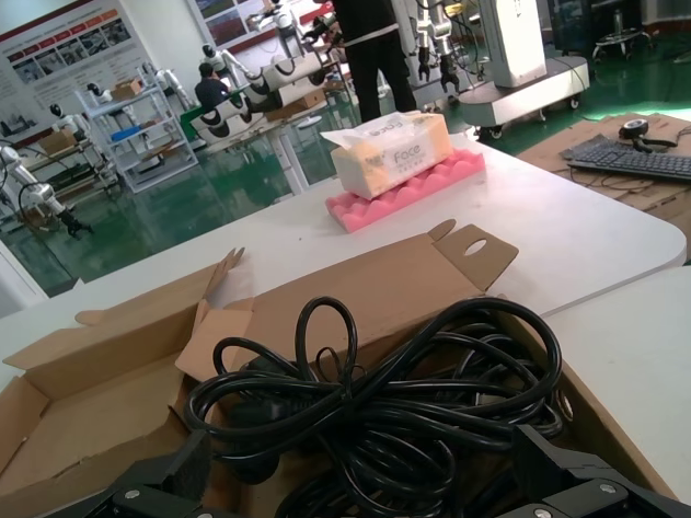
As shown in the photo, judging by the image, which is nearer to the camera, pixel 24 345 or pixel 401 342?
pixel 401 342

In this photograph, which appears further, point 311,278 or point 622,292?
point 311,278

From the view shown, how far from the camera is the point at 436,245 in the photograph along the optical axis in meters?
0.47

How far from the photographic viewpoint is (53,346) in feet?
1.83

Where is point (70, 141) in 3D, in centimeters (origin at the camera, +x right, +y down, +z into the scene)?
(-365.5, -156.0, 566.4)

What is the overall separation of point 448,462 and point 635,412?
0.12 meters

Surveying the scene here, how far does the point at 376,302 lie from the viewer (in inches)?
15.60

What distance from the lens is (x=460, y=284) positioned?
0.36 meters

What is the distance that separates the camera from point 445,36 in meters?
2.00

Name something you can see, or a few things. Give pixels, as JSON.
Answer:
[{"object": "cord", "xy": [379, 402]}]

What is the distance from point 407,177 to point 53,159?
6585mm

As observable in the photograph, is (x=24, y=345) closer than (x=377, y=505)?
No

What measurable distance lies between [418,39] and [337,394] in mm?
2487

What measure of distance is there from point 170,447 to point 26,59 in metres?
7.21

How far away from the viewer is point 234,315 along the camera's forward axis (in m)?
0.48

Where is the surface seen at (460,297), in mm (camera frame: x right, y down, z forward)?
(90, 30, 337)

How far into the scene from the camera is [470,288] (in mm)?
345

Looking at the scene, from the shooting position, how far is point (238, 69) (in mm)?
5822
